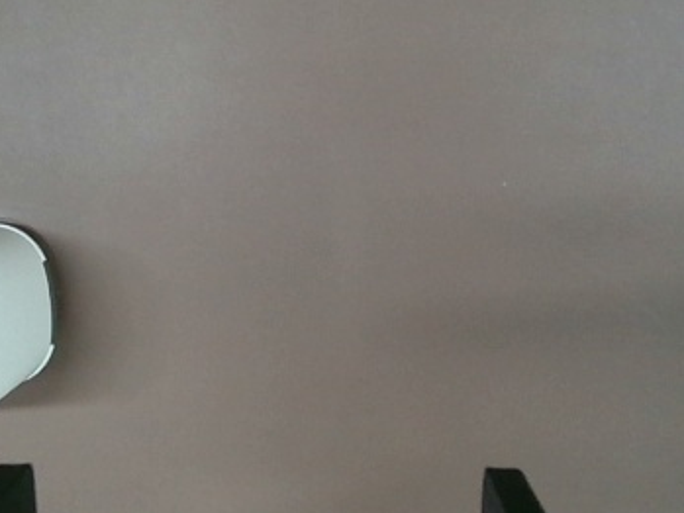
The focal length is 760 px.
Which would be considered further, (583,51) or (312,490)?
(312,490)

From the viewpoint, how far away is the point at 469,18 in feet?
2.004

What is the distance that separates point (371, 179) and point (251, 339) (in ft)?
0.549

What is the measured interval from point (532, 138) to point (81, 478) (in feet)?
1.567

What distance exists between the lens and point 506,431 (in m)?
0.656

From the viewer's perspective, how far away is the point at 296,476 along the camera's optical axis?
656mm

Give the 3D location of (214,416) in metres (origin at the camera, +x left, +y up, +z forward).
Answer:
(0.109, -0.135, 0.647)

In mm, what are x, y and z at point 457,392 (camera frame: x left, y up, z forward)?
(-97, -114, 651)

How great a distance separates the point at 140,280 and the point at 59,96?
165mm

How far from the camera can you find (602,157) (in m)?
0.629

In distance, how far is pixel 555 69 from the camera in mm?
618

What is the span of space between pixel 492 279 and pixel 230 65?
0.279 metres

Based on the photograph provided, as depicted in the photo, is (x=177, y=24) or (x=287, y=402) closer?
(x=177, y=24)

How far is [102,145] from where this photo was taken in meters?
0.614

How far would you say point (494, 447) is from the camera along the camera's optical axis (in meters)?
0.658

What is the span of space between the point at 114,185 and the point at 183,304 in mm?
114

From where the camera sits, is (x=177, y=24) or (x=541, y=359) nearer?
(x=177, y=24)

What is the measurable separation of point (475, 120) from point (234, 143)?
0.198 meters

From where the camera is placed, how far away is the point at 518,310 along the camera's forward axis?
0.643 meters

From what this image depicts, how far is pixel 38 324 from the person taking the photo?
593 mm

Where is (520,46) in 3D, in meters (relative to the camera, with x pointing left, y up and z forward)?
(-0.144, 0.171, 0.615)
